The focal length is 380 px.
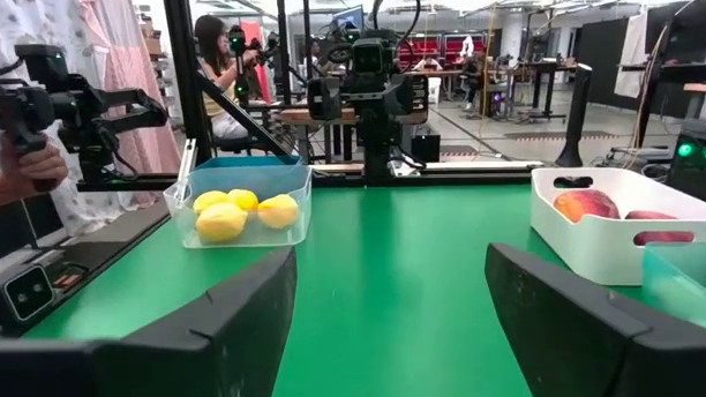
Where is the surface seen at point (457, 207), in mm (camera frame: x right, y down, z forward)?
(188, 16, 677)

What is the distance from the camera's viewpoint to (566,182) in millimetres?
588

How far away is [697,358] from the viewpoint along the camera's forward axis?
4.8cm

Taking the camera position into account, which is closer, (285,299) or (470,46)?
(285,299)

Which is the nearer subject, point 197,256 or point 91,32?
point 197,256

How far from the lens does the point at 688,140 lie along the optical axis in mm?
3141

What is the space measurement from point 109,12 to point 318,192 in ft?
11.49

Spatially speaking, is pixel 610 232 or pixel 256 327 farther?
pixel 610 232

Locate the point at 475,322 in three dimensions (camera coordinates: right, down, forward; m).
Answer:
(0.122, 0.123, 0.372)

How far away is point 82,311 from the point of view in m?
0.41

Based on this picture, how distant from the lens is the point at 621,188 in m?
0.55

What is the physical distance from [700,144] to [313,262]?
388.6 centimetres

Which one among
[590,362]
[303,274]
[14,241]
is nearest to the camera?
[590,362]

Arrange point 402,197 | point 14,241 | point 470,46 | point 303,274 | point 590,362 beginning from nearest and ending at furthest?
point 590,362 → point 303,274 → point 402,197 → point 14,241 → point 470,46

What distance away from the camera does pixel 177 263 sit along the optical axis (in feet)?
1.68

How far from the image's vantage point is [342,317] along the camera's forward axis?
0.39 metres

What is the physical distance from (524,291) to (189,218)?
54.2 centimetres

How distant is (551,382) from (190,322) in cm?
7.2

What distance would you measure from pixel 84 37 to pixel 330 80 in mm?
3439

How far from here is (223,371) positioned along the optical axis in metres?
0.07

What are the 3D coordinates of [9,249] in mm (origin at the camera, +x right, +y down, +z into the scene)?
(-2575, 386, 2799)

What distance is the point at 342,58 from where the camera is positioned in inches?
24.26

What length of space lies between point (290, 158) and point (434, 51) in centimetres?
447.6
